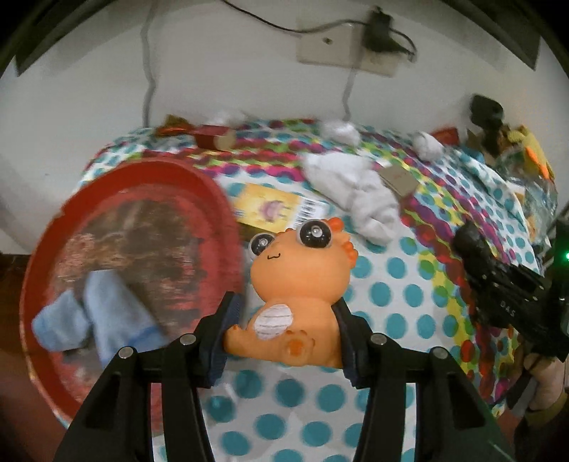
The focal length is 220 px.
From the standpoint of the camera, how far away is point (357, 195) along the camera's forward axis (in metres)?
0.21

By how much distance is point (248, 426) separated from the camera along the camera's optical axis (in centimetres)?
12.4

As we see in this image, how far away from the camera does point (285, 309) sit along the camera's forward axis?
8.5cm

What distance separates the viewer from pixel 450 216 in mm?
244

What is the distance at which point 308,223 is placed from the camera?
0.323 feet

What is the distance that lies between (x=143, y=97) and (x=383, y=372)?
1.563 ft

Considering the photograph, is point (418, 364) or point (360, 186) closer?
point (418, 364)

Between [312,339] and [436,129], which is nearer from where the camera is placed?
[312,339]

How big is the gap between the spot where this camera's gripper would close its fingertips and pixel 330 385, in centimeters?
8.9

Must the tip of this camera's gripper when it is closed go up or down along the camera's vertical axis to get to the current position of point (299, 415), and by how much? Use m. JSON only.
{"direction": "down", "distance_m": 0.100}

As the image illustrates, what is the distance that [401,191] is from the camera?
203 millimetres

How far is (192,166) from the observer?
0.23 metres

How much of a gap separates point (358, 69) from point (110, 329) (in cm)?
46.7

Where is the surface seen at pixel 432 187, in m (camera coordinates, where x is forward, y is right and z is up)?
(0.274, 0.228, 0.083)

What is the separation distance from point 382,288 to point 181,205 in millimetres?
240

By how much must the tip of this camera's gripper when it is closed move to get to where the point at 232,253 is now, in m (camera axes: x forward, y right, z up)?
(0.035, -0.039, 0.026)

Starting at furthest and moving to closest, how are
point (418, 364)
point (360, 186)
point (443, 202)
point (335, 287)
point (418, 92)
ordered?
point (418, 92) > point (443, 202) > point (360, 186) > point (335, 287) > point (418, 364)

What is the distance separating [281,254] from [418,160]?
0.35 m

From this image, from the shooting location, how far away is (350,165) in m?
0.22

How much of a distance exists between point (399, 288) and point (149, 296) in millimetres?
244

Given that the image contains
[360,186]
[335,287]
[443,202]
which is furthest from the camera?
[443,202]

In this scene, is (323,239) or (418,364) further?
(323,239)

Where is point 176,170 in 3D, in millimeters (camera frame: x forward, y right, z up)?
(234, -130, 87)

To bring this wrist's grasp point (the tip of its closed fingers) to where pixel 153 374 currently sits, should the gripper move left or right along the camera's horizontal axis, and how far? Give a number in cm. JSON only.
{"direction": "left", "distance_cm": 4.9}

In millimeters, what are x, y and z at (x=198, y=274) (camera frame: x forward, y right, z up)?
(195, -80, -31)

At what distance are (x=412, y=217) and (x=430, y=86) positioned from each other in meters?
0.30

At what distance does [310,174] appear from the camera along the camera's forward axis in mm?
243
